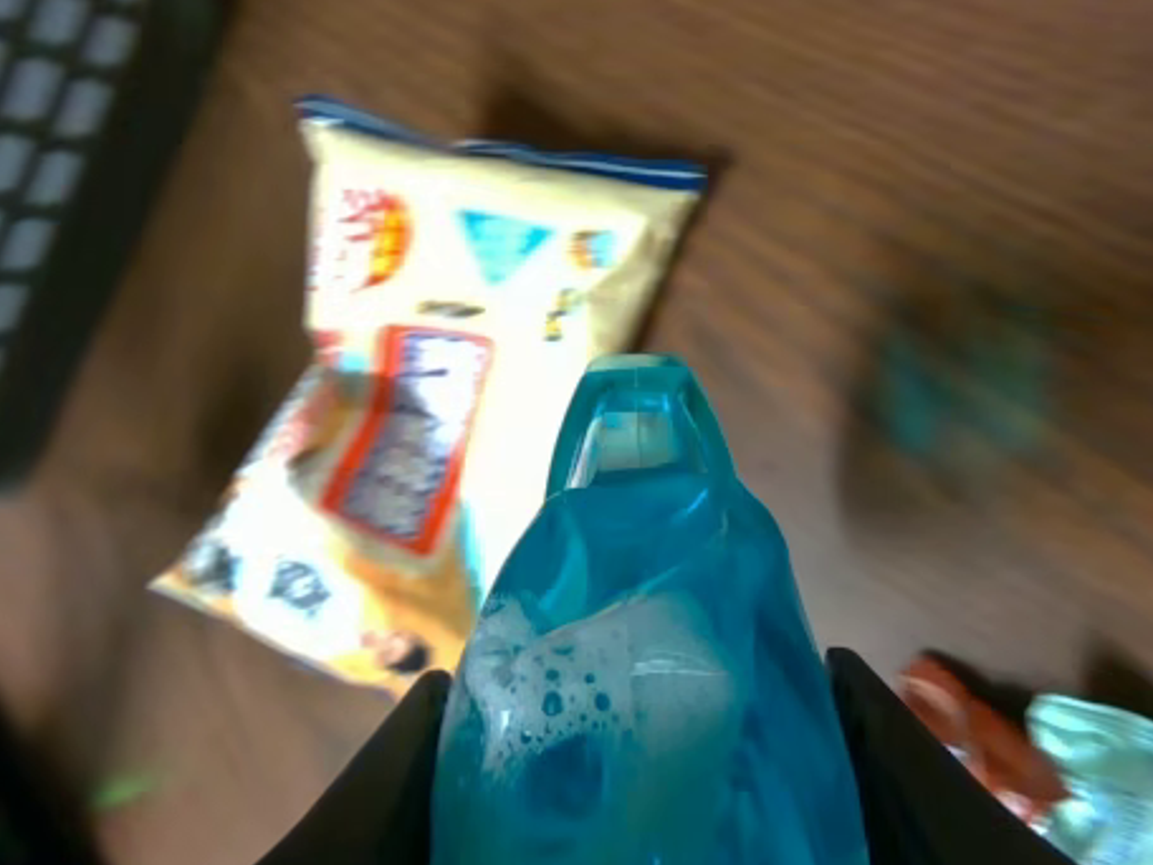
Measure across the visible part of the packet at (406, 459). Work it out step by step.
Physical span ≈ 18.8 cm
Edges: (341, 675), (502, 143)
Span in pixels = √((502 - 341)² + (675 - 143)²) = 556 px
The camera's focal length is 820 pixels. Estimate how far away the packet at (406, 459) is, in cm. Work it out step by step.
Distance = focal length · physical span / span in pixels = 820 · 18.8 / 556 = 27.7 cm
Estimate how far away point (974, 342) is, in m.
0.234
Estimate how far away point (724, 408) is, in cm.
26.9
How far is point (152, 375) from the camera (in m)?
0.419
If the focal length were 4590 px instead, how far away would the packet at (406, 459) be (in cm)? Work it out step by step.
Distance = focal length · physical span / span in pixels = 4590 · 18.8 / 556 = 155.2 cm
